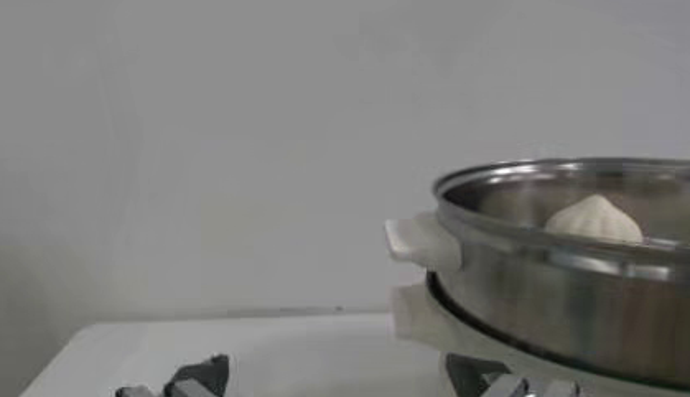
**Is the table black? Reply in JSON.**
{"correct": false, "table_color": "white"}

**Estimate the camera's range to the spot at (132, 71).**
Approximately 63.5 centimetres.

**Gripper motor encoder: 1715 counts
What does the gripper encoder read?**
1715 counts

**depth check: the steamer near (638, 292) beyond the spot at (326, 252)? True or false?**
False.

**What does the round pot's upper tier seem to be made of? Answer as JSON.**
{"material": "metal"}

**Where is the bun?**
The bun is inside the steamer.

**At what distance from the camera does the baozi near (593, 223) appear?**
Approximately 44.2 centimetres.

